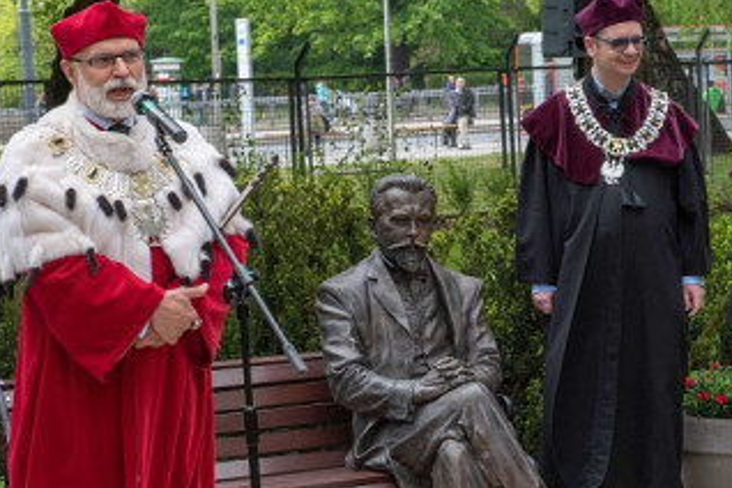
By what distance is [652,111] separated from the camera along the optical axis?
7.68 m

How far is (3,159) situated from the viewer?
529 cm

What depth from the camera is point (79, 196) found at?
17.5ft

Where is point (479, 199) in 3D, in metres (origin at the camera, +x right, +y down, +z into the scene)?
(1.36, -0.54, 22.50)

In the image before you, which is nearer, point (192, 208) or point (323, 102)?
point (192, 208)

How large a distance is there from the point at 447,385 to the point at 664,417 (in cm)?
120

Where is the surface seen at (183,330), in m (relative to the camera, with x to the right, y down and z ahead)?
(-0.52, 0.25, 5.38)

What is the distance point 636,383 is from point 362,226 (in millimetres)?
1708

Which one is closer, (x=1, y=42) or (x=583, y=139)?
(x=583, y=139)

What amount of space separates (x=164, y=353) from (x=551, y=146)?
2646mm

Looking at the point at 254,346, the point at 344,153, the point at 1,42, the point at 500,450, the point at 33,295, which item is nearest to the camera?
the point at 33,295

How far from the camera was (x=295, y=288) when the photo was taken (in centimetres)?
840

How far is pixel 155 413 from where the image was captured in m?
5.54

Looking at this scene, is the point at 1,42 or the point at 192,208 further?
the point at 1,42

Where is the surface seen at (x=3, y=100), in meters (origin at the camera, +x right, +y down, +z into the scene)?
(-4.01, -1.59, 21.01)

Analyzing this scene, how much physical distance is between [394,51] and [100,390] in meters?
58.9

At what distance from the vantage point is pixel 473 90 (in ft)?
81.2

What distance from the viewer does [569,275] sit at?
25.1 feet

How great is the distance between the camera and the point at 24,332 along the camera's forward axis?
5483mm

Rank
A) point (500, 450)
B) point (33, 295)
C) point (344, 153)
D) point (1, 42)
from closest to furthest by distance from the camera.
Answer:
point (33, 295) < point (500, 450) < point (344, 153) < point (1, 42)

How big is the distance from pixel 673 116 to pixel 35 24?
51.6m

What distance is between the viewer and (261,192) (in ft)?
28.9

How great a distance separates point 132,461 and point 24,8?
44.2m
